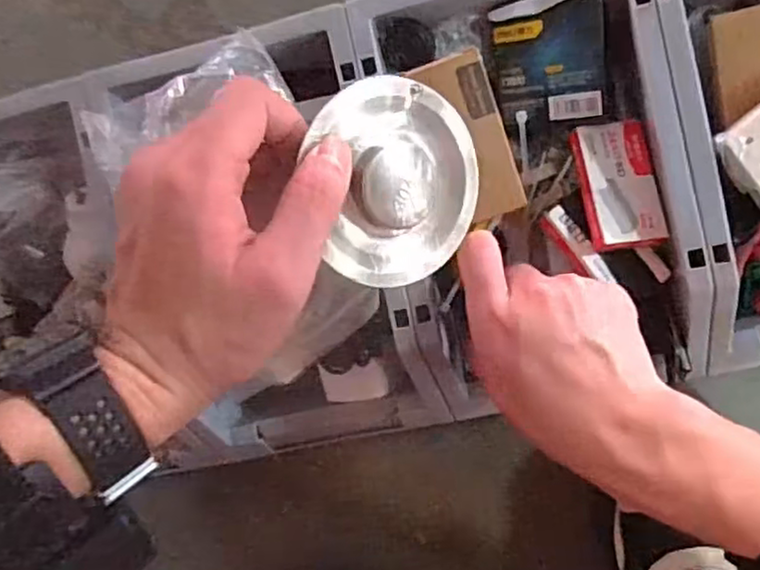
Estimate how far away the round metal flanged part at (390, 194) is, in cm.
28.7
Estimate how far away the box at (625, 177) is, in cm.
37.3
